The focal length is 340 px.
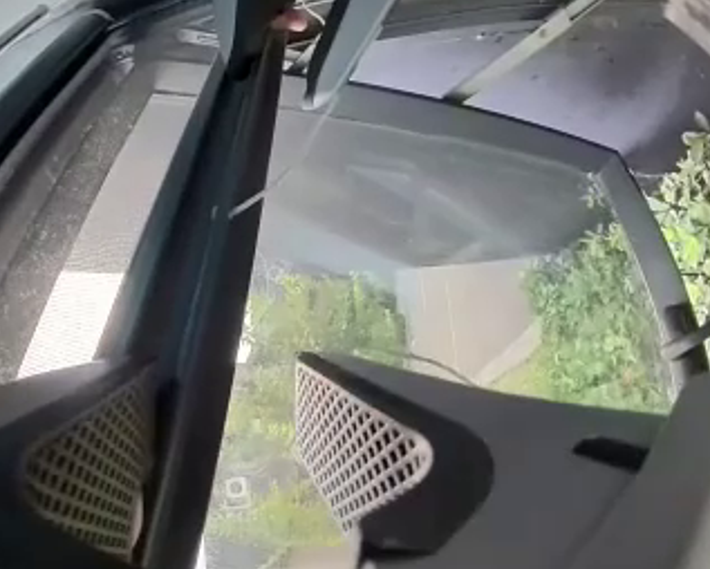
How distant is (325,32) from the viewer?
0.138 metres

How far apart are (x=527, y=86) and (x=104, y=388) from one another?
22.25 inches

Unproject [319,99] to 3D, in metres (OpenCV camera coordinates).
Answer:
(-0.014, -0.092, 0.154)

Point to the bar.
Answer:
[220, 218]

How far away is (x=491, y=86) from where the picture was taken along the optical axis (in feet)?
1.402

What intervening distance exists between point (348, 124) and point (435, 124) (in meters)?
0.128

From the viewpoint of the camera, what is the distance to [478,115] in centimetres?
44.2

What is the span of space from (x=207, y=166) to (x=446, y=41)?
1.343 ft

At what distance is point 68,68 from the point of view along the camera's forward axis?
203mm

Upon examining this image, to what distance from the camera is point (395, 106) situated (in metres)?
0.413

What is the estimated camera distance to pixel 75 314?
0.714ft

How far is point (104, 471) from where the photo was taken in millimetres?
63

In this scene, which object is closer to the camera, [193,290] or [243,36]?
[193,290]

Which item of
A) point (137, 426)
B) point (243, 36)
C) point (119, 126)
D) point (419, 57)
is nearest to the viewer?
point (137, 426)

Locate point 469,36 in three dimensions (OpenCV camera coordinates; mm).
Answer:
(168, -297, 370)

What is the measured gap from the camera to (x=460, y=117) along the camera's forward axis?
44.1cm

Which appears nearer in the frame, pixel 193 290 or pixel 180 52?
pixel 193 290

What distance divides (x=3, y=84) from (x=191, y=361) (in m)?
0.676
